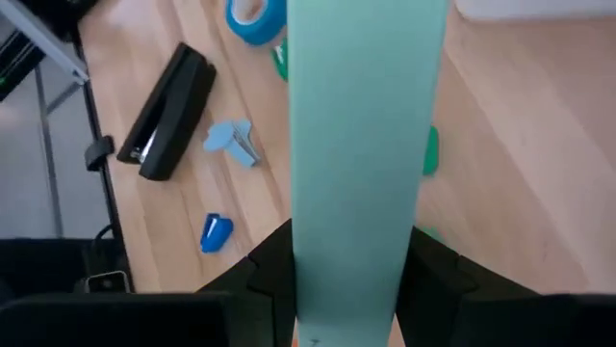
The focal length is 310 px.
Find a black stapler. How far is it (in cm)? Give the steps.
Location: (155, 145)
Opposite edges: (139, 173), (202, 57)
Span in the image = √((202 - 139)² + (173 - 57)²) = 132 px
Real span ≈ 14.6 cm
Depth = focal length × real span / span in the image = 310 × 14.6 / 132 = 34.3 cm
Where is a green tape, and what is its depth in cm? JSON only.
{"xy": [364, 43], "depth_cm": 5.4}
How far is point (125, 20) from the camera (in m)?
0.442
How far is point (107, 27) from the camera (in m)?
0.460
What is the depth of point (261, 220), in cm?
31.1
